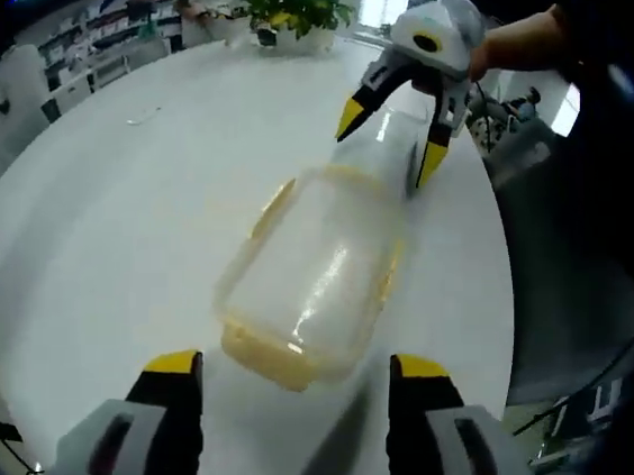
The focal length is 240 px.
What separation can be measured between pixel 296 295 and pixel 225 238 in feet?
0.246

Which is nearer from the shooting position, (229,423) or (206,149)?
(229,423)

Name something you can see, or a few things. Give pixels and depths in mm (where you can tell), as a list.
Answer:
- round white table (110, 226): 170 mm
- yellow latch (268, 361): 134 mm
- green plant (299, 7)
- clear plastic food container (313, 276)

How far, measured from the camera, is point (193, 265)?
0.542 ft

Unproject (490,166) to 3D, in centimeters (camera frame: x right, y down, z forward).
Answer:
(34.6, -14.1, 36.2)

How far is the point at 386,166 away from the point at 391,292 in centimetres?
16.3

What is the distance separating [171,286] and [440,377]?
0.180 m

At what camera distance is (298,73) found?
471 millimetres

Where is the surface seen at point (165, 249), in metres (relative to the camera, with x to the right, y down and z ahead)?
(-0.125, 0.009, 0.168)

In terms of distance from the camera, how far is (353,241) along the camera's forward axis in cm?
19.8

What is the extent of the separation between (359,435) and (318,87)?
534 mm

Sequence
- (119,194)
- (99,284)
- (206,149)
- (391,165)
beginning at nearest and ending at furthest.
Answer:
(99,284) → (119,194) → (206,149) → (391,165)

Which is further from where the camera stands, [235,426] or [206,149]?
[206,149]

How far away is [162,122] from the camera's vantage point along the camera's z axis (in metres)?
0.285

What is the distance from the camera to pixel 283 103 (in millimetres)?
344

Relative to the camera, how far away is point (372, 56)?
840 mm

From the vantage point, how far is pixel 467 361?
15.0cm

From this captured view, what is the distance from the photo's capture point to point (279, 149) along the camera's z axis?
0.858 feet
